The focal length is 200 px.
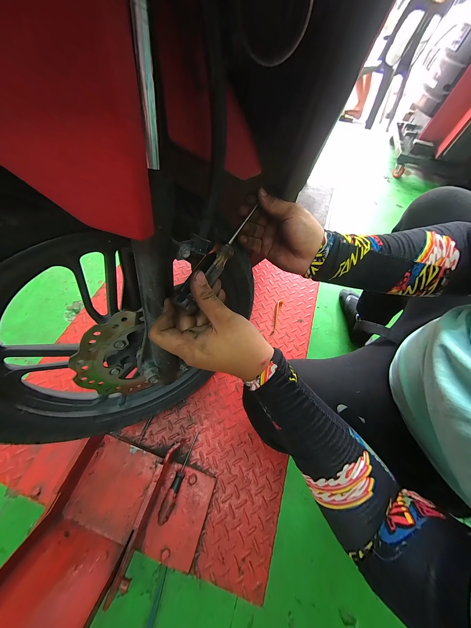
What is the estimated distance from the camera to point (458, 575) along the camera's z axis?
0.151 meters

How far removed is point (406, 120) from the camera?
4.959ft

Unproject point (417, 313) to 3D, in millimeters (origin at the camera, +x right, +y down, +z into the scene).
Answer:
(377, 0, 412)

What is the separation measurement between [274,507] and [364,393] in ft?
1.122

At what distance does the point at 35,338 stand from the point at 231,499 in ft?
2.891

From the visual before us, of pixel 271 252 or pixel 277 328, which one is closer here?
pixel 271 252

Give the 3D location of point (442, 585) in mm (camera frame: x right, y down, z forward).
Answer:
(161, 212, 155)

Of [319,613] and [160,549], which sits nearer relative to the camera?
[160,549]

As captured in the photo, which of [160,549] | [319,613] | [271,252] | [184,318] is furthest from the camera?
[319,613]

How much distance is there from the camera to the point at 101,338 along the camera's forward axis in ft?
0.868

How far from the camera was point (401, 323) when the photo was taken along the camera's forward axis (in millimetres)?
418

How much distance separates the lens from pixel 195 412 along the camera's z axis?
0.519 m

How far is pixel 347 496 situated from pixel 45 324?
106.4 centimetres

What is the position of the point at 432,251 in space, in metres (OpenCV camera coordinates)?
(0.270, -0.086, 0.272)

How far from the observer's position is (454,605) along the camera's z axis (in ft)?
0.480

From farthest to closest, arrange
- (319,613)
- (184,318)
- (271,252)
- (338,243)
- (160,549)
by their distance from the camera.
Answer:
(319,613) → (160,549) → (271,252) → (338,243) → (184,318)

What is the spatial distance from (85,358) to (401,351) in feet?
1.636

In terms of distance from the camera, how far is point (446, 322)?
0.282m

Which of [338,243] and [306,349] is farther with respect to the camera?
[306,349]

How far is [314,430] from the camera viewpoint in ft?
0.737

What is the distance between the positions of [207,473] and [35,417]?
0.356 m

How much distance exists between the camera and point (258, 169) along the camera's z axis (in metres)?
0.245

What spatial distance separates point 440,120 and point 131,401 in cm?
217.8
